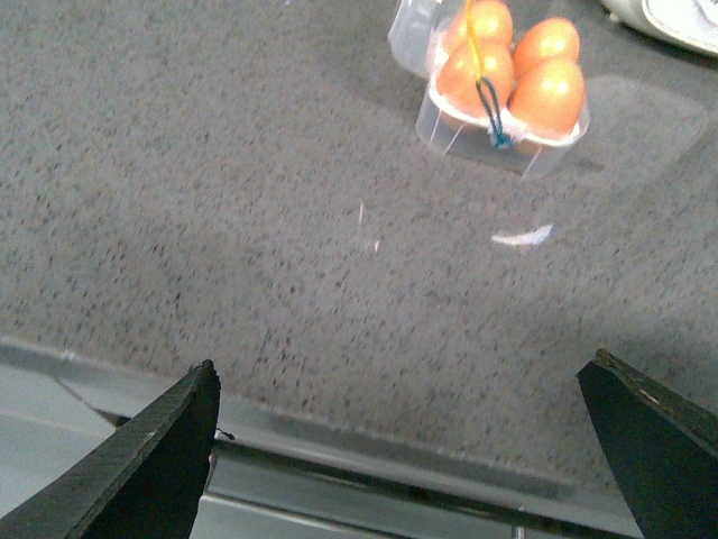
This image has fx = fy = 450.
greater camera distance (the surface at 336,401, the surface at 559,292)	surface at 559,292
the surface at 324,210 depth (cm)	24.0
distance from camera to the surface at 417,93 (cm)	30.9
